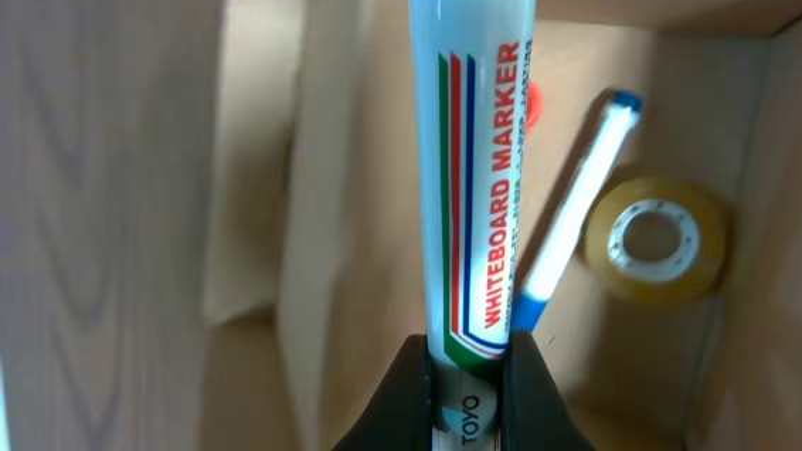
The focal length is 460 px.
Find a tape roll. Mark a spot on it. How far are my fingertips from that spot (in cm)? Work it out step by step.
Where the fingertips would meet: pixel (452, 359), depth ~ 9.5 cm
Tape roll: pixel (672, 278), depth ~ 19.6 cm
Forward = object depth - fingertip depth = 19.6 - 9.5 = 10.1 cm
Right of the fingertips ~ 9.3 cm
Down from the fingertips ~ 0.1 cm
Total distance = sqrt(forward**2 + right**2 + down**2) = sqrt(10.1**2 + 9.3**2 + 0.1**2) = 13.7 cm
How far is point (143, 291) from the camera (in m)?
0.310
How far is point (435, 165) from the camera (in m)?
0.063
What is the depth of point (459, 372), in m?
0.076
